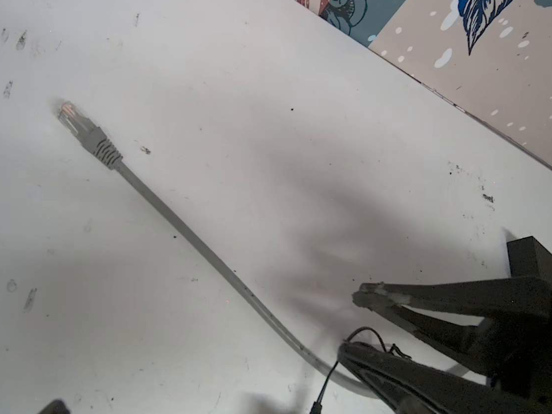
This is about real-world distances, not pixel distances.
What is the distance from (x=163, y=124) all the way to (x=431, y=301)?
19.5cm

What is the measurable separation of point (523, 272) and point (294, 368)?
35.8 centimetres

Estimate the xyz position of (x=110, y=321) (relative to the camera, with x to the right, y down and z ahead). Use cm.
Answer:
(-8.9, 5.8, 16.7)

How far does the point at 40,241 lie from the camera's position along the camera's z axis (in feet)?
0.530

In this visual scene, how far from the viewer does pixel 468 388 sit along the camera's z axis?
0.142 meters

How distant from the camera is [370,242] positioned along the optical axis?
31.7cm

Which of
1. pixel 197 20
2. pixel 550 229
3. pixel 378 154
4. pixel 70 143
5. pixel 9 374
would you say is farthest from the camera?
pixel 550 229

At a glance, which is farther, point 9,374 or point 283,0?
point 283,0

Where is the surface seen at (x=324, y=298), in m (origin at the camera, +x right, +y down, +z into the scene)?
(0.035, 0.066, 0.260)

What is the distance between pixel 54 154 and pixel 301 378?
0.666 ft

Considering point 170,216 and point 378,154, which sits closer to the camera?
point 170,216

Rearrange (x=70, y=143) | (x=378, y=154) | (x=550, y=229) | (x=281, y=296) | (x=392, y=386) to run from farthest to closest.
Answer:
(x=550, y=229)
(x=378, y=154)
(x=281, y=296)
(x=70, y=143)
(x=392, y=386)

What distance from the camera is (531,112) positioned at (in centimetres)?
63.8

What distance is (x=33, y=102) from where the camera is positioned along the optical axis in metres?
0.187

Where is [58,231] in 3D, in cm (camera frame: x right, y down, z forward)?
(-11.9, 1.2, 16.8)

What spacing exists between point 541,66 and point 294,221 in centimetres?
51.9

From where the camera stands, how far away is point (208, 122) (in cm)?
26.1

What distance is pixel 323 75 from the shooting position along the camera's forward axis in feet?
1.248

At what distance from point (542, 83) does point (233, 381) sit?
2.140 ft

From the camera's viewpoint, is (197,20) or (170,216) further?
(197,20)

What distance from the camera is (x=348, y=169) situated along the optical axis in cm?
34.1

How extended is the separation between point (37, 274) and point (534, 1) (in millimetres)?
620

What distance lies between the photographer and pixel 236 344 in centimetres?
20.4
